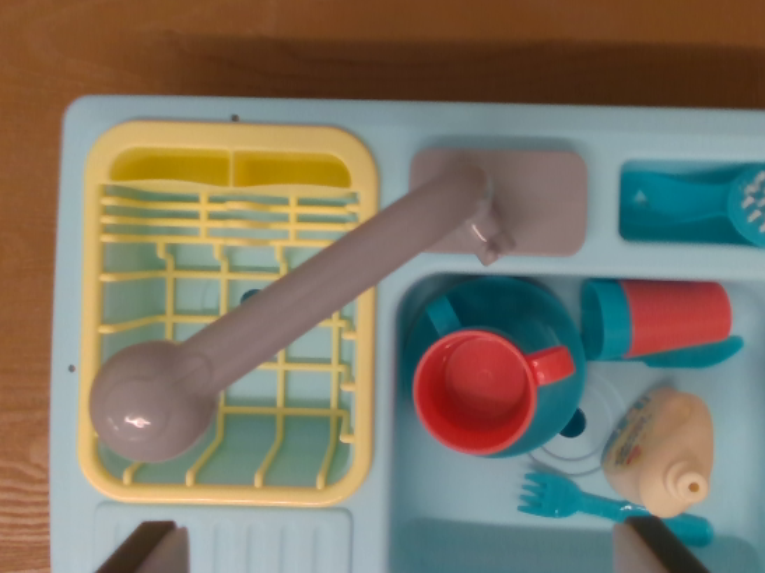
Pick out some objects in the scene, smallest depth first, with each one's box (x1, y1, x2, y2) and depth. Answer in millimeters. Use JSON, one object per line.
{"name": "gray toy faucet", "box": [90, 164, 513, 463], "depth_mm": 211}
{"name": "beige toy bottle", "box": [603, 387, 713, 518], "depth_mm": 397}
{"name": "red mug", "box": [413, 330, 575, 456], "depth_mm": 438}
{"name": "yellow dish rack", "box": [77, 122, 378, 506], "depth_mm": 446}
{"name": "teal bowl", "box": [403, 277, 586, 457], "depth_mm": 461}
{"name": "teal fork", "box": [519, 472, 713, 546], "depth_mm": 466}

